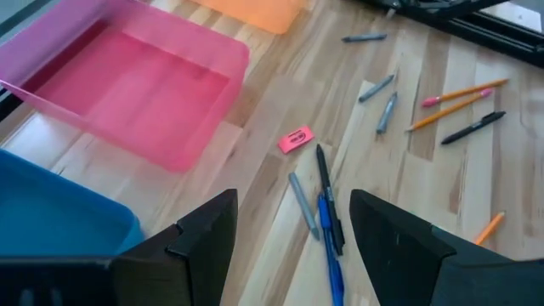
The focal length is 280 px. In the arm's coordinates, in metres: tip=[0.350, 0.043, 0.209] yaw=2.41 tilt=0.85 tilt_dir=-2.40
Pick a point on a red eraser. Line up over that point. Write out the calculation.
Red eraser: pixel (301, 136)
Going straight down, the gripper lands at: (260, 267)
Error right in the image ≈ 0.051 m
Error up in the image ≈ 0.169 m
Image right, in the arm's axes = (cos(yaw), sin(yaw)) = (cos(2.41), sin(2.41)) = (-0.744, 0.668)
Image up, in the arm's axes = (-sin(yaw), cos(yaw)) = (-0.668, -0.744)
Move = error right × image right + error up × image up = 0.051 × (-0.744, 0.668) + 0.169 × (-0.668, -0.744) = (-0.151, -0.092) m
Target = tip + move = (0.350, 0.043) + (-0.151, -0.092) = (0.199, -0.049) m
Length of the move = √((-0.151)² + (-0.092)²) = 0.177 m
Lined up before the move (within 0.02 m)? 0.177 ≥ 0.02, so no
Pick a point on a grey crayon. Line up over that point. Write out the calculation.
Grey crayon: pixel (299, 194)
Going straight down, the gripper lands at: (260, 267)
Error right in the image ≈ 0.046 m
Error up in the image ≈ 0.085 m
Image right, in the arm's axes = (cos(yaw), sin(yaw)) = (cos(2.41), sin(2.41)) = (-0.744, 0.668)
Image up, in the arm's axes = (-sin(yaw), cos(yaw)) = (-0.668, -0.744)
Move = error right × image right + error up × image up = 0.046 × (-0.744, 0.668) + 0.085 × (-0.668, -0.744) = (-0.091, -0.033) m
Target = tip + move = (0.350, 0.043) + (-0.091, -0.033) = (0.259, 0.010) m
Length of the move = √((-0.091)² + (-0.033)²) = 0.097 m
Lined up before the move (within 0.02 m)? 0.097 ≥ 0.02, so no
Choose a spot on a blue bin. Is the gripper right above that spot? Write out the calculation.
Blue bin: pixel (61, 221)
Going straight down, the gripper lands at: (260, 267)
Error right in the image ≈ -0.222 m
Error up in the image ≈ 0.042 m
Image right, in the arm's axes = (cos(yaw), sin(yaw)) = (cos(2.41), sin(2.41)) = (-0.744, 0.668)
Image up, in the arm's axes = (-sin(yaw), cos(yaw)) = (-0.668, -0.744)
Move = error right × image right + error up × image up = -0.222 × (-0.744, 0.668) + 0.042 × (-0.668, -0.744) = (0.137, -0.180) m
Target = tip + move = (0.350, 0.043) + (0.137, -0.180) = (0.487, -0.137) m
Length of the move = √(0.137² + (-0.180)²) = 0.226 m
Lined up (within 0.02 m)? 0.226 ≥ 0.02, so no
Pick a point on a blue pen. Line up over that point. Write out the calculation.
Blue pen: pixel (335, 271)
Going straight down, the gripper lands at: (260, 267)
Error right in the image ≈ 0.083 m
Error up in the image ≈ -0.004 m
Image right, in the arm's axes = (cos(yaw), sin(yaw)) = (cos(2.41), sin(2.41)) = (-0.744, 0.668)
Image up, in the arm's axes = (-sin(yaw), cos(yaw)) = (-0.668, -0.744)
Move = error right × image right + error up × image up = 0.083 × (-0.744, 0.668) + (-0.004) × (-0.668, -0.744) = (-0.059, 0.058) m
Target = tip + move = (0.350, 0.043) + (-0.059, 0.058) = (0.291, 0.101) m
Length of the move = √((-0.059)² + 0.058²) = 0.083 m
Lined up before the move (within 0.02 m)? 0.083 ≥ 0.02, so no
